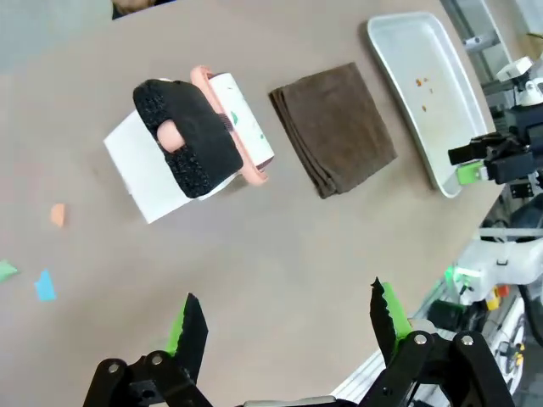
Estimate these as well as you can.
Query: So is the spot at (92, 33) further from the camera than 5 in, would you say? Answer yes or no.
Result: Yes.
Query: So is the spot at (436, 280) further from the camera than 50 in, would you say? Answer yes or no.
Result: No.
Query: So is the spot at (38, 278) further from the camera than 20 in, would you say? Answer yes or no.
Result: No.
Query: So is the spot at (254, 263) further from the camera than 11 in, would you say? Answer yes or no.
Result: Yes.
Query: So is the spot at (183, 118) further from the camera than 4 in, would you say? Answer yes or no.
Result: Yes.
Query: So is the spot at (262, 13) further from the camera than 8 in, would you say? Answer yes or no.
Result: Yes.
